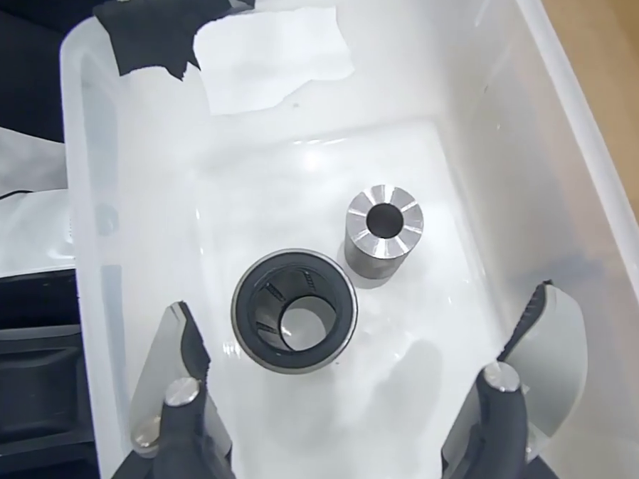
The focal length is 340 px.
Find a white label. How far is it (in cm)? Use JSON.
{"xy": [274, 54], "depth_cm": 15.7}
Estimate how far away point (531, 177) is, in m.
0.154
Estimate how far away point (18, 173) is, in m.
0.844
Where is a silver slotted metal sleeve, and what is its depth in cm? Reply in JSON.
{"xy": [385, 228], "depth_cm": 16.6}
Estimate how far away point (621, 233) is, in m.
0.117
